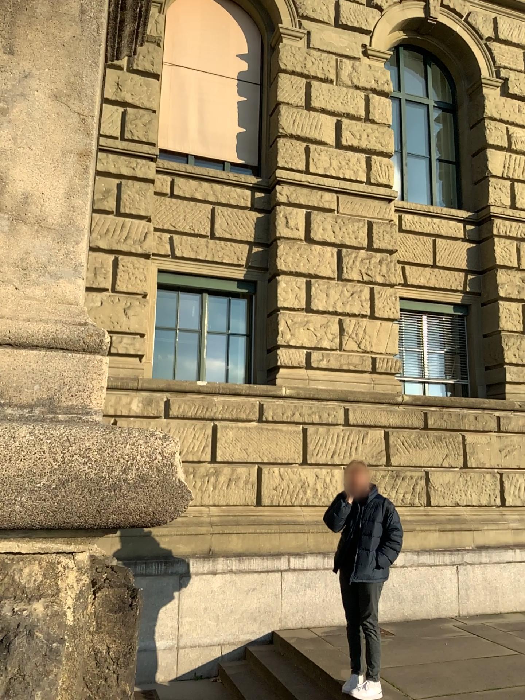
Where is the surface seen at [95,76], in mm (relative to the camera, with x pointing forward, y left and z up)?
(1136, 323, 518)

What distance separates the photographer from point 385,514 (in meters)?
4.84

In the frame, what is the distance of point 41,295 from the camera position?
102 cm

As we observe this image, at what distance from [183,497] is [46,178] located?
63cm

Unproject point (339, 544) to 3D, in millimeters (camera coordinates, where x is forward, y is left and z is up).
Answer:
(4957, -661, -1715)

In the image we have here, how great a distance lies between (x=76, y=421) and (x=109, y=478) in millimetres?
118

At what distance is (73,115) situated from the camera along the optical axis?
1097 mm

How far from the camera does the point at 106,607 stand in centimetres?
95

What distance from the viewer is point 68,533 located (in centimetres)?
92

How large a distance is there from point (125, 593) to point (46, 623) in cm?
16

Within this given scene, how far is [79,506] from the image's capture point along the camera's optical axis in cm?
81

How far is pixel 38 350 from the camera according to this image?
0.98 meters

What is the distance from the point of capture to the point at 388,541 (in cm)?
478

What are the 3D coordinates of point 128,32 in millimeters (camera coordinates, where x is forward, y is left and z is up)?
(1500, 342, 797)

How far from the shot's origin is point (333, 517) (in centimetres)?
498
